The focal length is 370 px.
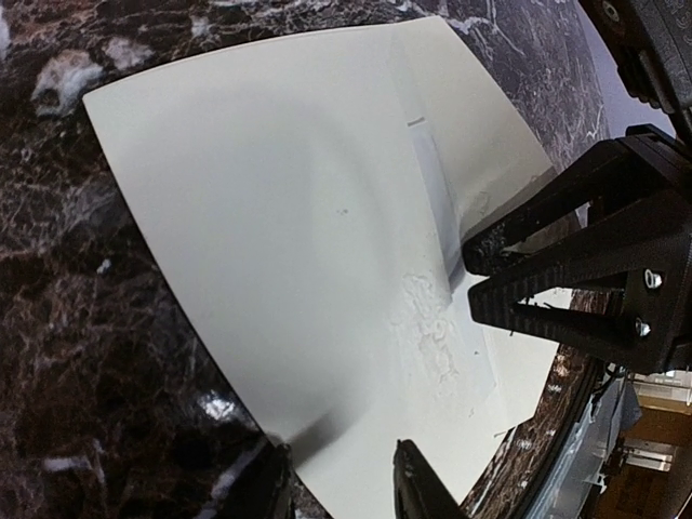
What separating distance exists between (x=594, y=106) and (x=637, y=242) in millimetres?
412

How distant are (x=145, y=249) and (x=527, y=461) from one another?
0.945ft

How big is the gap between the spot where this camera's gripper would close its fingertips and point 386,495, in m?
0.047

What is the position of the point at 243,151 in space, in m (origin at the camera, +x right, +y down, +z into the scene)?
(-0.022, -0.026, 0.084)

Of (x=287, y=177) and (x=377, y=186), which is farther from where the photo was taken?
(x=377, y=186)

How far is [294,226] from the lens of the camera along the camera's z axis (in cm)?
9.4

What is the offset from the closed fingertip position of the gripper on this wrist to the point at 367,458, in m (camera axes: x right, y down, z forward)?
(0.008, 0.013, 0.020)

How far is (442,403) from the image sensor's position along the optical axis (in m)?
0.139

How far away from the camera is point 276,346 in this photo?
0.091 meters

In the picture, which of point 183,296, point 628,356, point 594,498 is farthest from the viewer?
point 594,498

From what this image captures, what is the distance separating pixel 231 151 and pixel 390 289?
6.4cm

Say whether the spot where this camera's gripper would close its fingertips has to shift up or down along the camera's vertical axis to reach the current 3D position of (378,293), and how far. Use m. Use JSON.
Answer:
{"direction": "up", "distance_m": 0.044}

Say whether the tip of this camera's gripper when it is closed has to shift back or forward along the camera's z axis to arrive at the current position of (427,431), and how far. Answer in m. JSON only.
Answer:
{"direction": "forward", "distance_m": 0.041}

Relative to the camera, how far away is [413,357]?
126 mm

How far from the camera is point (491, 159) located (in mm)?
159

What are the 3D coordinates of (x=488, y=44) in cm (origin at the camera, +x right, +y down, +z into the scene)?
(8.2, -11.7, 16.7)

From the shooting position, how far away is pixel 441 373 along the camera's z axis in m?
0.137

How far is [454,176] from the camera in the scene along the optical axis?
0.455 ft

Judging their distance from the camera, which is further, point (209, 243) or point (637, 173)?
point (637, 173)

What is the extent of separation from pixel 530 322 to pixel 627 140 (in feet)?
0.283

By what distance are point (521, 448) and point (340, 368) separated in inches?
7.72

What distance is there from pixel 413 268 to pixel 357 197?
0.109 ft

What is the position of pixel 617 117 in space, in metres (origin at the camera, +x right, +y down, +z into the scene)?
(0.457, -0.234, 0.452)

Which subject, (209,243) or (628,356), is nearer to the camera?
(209,243)

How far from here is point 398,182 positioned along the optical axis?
0.386 ft

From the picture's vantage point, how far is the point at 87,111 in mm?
61

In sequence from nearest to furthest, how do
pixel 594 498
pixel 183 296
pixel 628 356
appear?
pixel 183 296, pixel 628 356, pixel 594 498
